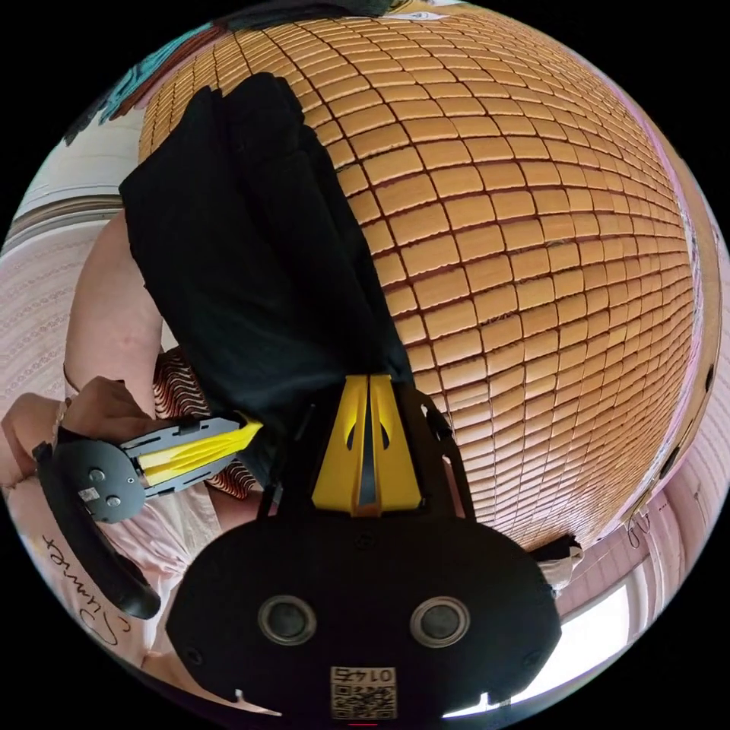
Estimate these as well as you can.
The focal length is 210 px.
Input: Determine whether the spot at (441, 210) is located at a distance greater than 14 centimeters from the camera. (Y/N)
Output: Y
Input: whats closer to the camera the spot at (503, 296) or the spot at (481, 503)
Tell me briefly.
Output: The spot at (503, 296) sits closer.
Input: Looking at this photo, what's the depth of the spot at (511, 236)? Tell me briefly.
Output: The depth is 18.0 centimeters.
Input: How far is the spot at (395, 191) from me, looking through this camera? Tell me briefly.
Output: 17.4 centimeters.
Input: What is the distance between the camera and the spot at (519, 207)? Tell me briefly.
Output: I'd say 18.0 centimeters.
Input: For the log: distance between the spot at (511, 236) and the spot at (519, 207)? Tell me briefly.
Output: Around 6.3 centimeters.
